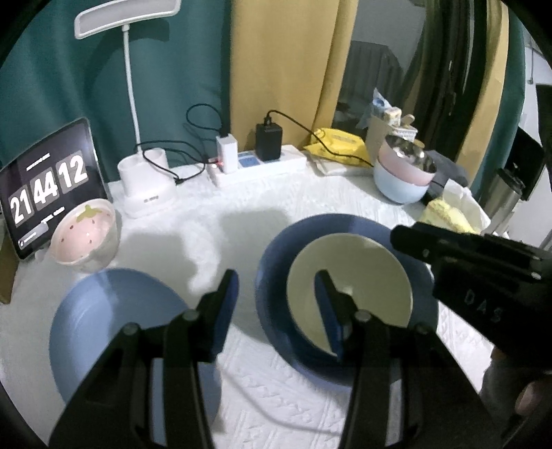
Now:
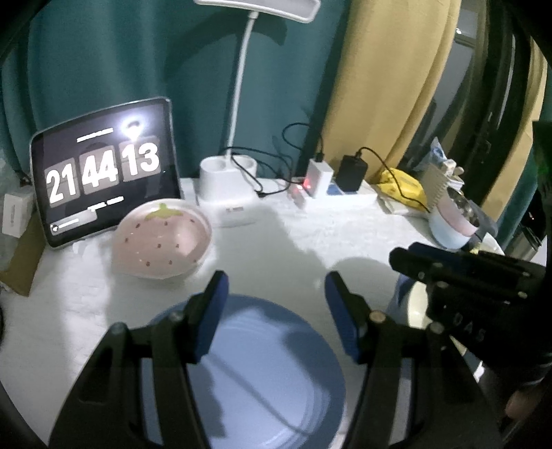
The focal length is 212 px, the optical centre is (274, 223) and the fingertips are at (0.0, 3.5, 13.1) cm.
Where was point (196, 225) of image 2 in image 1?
[110, 218]
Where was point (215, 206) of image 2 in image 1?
[134, 199]
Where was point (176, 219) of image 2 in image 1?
[99, 216]
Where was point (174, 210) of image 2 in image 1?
[95, 209]
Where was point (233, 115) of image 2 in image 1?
[134, 116]
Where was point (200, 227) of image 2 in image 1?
[112, 218]
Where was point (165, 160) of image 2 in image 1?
[90, 168]
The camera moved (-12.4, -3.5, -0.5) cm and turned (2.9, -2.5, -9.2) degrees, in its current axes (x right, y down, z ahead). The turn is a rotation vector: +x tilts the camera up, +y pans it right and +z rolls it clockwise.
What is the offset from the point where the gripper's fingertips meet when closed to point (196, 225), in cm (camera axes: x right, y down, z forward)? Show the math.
In image 1: (110, 218)
Lens distortion: too large to triangulate
Depth: about 25.7 cm
Right of the camera: about -9.9 cm
Down from the camera: about 0.3 cm
From the fingertips = (right, down, depth) - fingertips = (-9.9, 0.3, 25.7) - (0.0, 3.5, 13.1) = (-9.9, -3.2, 12.6) cm
Would the fingertips close on that exact spot? no
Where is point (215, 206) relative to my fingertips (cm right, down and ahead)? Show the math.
In image 1: (134, 199)
Lens distortion: too large to triangulate
Depth: about 32.8 cm
Right of the camera: about -9.4 cm
Down from the camera: about -2.6 cm
From the fingertips = (right, down, depth) - fingertips = (-9.4, -2.6, 32.8) - (0.0, 3.5, 13.1) = (-9.4, -6.1, 19.7) cm
Would the fingertips close on that exact spot? no
